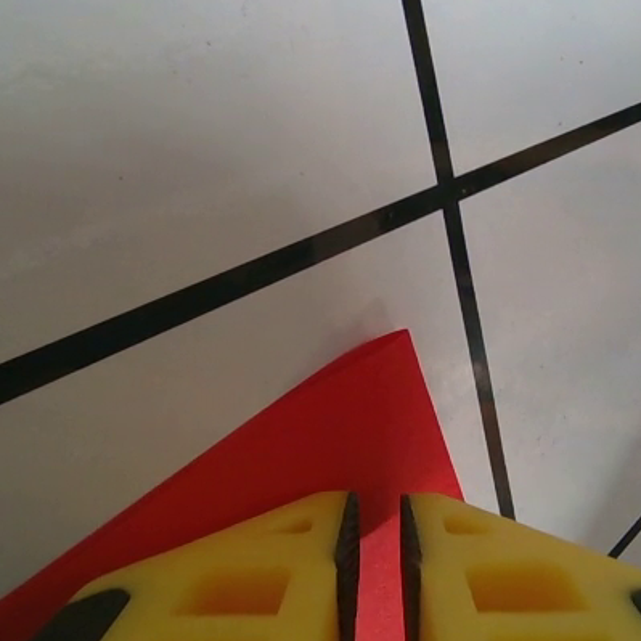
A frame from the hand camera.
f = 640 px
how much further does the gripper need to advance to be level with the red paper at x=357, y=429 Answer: The red paper at x=357, y=429: 0.6 cm.
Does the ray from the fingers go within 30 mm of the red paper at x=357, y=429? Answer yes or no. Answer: yes
